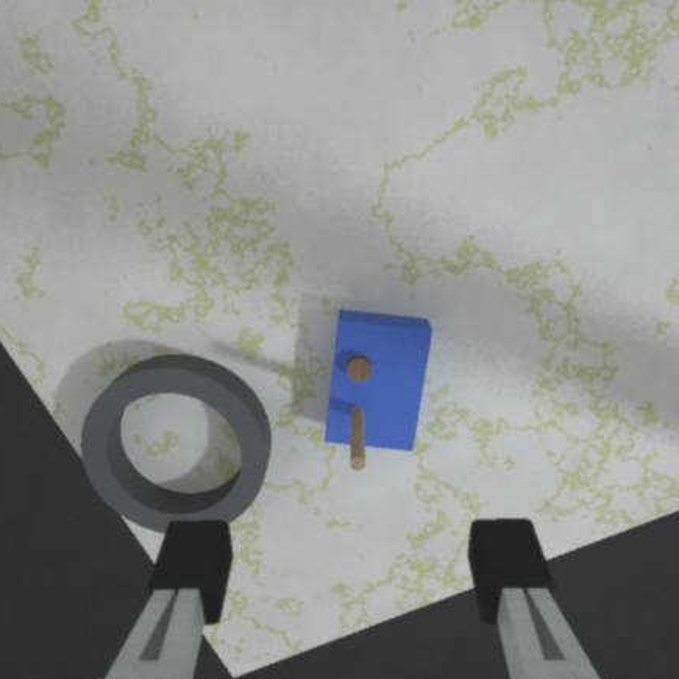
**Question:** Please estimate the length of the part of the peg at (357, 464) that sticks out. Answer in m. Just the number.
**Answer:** 0.060

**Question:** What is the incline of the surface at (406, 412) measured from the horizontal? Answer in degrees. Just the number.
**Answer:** 0

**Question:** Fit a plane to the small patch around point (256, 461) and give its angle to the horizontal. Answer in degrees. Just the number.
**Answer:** 1

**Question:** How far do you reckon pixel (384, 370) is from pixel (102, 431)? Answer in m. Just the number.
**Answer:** 0.160

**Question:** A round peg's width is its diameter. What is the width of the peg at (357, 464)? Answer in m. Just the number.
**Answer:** 0.007

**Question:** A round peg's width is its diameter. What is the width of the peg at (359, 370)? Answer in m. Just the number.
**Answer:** 0.013

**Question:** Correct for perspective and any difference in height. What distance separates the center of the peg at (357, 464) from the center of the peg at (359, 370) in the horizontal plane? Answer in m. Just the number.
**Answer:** 0.027

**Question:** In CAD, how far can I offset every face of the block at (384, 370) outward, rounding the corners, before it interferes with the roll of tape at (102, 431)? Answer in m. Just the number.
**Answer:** 0.033

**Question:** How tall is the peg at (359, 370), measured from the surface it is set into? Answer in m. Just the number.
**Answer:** 0.007

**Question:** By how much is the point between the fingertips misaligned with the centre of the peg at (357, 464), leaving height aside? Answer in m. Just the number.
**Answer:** 0.076

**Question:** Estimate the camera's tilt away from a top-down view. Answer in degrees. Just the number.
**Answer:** 17

